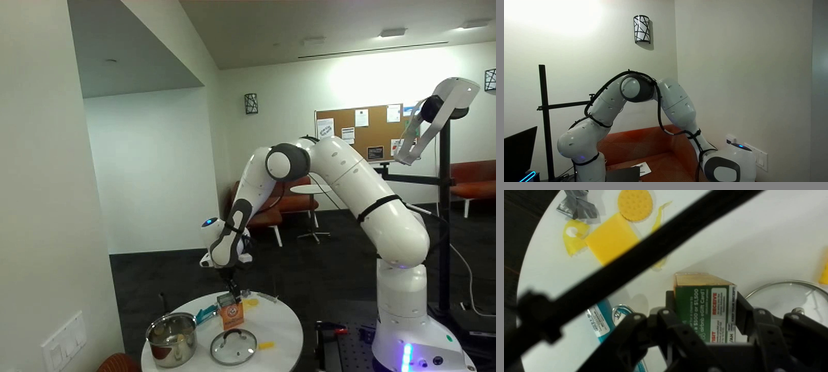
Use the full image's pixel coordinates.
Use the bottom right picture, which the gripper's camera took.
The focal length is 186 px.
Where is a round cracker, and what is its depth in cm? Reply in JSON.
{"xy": [635, 205], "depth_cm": 25.5}
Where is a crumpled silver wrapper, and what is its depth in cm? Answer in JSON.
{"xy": [577, 206], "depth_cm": 24.7}
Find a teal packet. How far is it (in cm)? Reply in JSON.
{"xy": [601, 316], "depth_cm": 24.9}
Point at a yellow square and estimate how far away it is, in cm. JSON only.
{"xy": [613, 239], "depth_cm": 26.1}
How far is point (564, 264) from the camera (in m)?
0.274
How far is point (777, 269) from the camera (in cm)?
26.2
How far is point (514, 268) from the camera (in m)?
1.021
